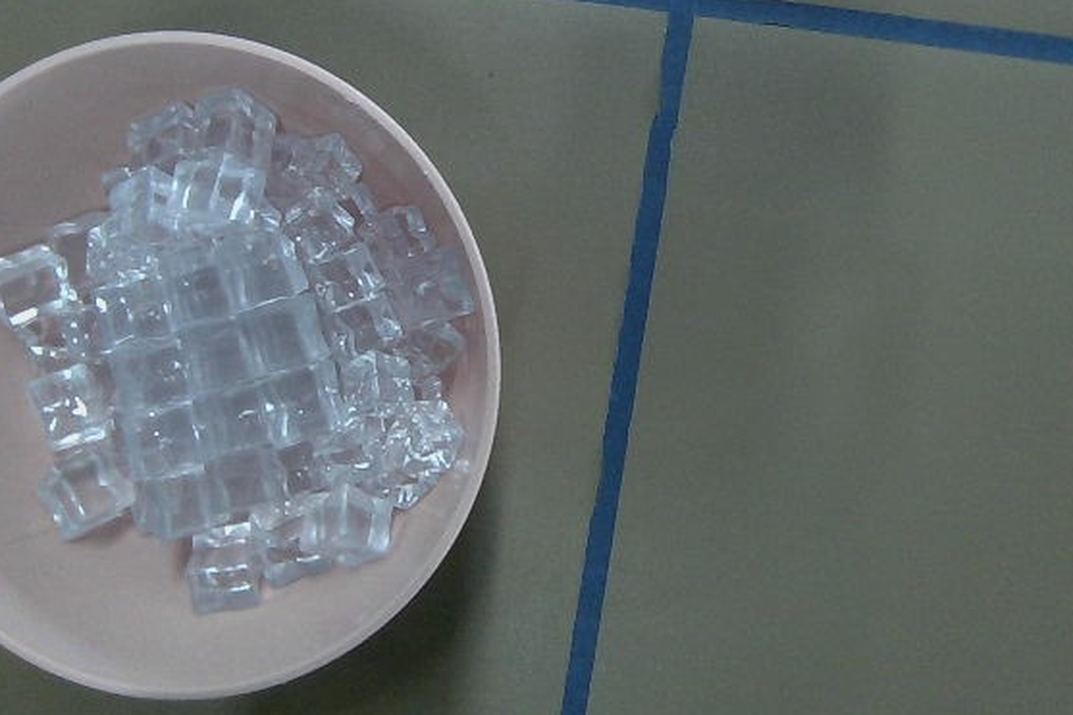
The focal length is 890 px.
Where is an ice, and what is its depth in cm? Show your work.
Pixel: (83, 492)
Edges: (50, 513), (118, 472)
Size in the image = sqrt((118 - 50)^2 + (513 - 472)^2) = 79 px
Physical size ≈ 2.8 cm
Depth = focal length * physical size / size in the image = 890 * 2.8 / 79 = 31.5 cm
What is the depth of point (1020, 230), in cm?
34.6
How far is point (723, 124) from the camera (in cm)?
35.2
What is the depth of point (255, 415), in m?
0.309
